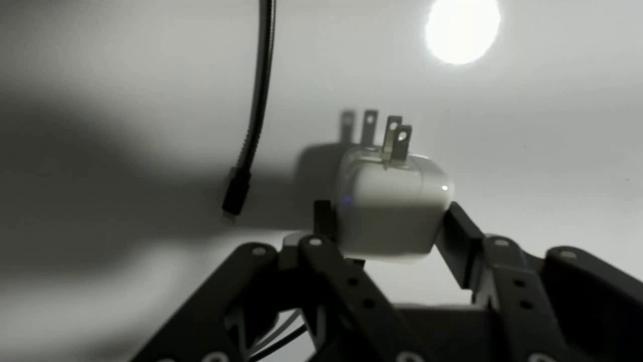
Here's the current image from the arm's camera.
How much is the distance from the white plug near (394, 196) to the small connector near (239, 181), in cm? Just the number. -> 6.5
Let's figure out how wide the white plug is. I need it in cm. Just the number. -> 4.6
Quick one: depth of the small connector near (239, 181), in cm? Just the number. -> 15.8
